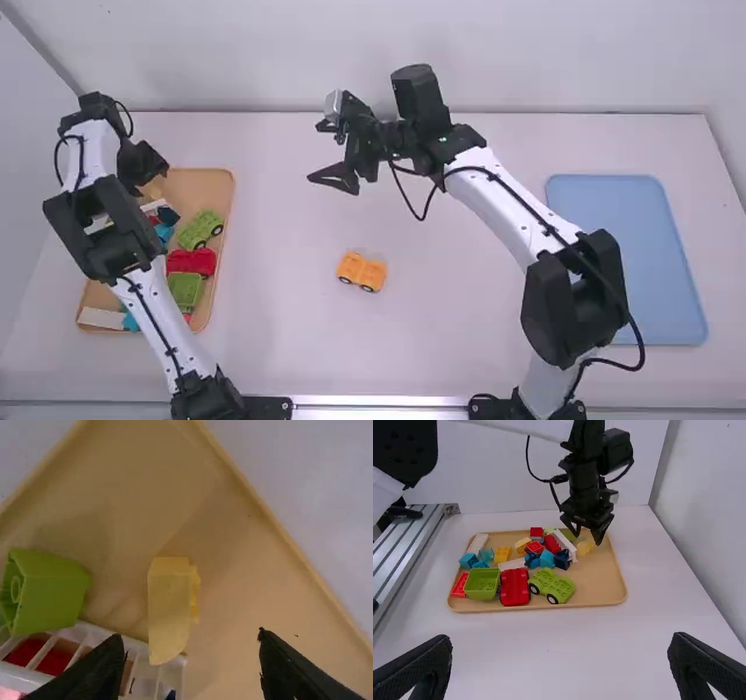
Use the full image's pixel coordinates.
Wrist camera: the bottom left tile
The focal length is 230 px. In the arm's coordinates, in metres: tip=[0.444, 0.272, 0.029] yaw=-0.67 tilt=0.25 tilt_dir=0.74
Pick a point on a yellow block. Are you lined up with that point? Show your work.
Yellow block: pixel (168, 613)
Spot straight below the gripper: (191, 623)
Offset right in the picture: about -0.011 m
Offset up in the picture: about 0.006 m
Picture right, in the arm's axes = (cos(yaw), sin(yaw)) = (cos(-0.67), sin(-0.67)) = (0.784, -0.621)
Picture up, in the arm's axes = (-sin(yaw), cos(yaw)) = (0.621, 0.784)
Move = offset right * picture right + offset up * picture up = -0.011 * (0.784, -0.621) + 0.006 * (0.621, 0.784) = (-0.005, 0.012) m
Target = tip + move = (0.444, 0.272) + (-0.005, 0.012) = (0.439, 0.284) m
Length of the move = sqrt((-0.005)^2 + 0.012^2) = 0.013 m
Lined up (within 0.02 m)? 0.013 < 0.02, so yes
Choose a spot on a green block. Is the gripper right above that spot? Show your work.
Green block: pixel (53, 595)
Spot straight below the gripper: (191, 623)
Offset right in the picture: about -0.067 m
Offset up in the picture: about 0.016 m
Picture right, in the arm's axes = (cos(yaw), sin(yaw)) = (cos(-0.67), sin(-0.67)) = (0.784, -0.621)
Picture up, in the arm's axes = (-sin(yaw), cos(yaw)) = (0.621, 0.784)
Move = offset right * picture right + offset up * picture up = -0.067 * (0.784, -0.621) + 0.016 * (0.621, 0.784) = (-0.043, 0.054) m
Target = tip + move = (0.444, 0.272) + (-0.043, 0.054) = (0.401, 0.326) m
Length of the move = sqrt((-0.043)^2 + 0.054^2) = 0.069 m
Lined up (within 0.02 m)? 0.069 >= 0.02, so no
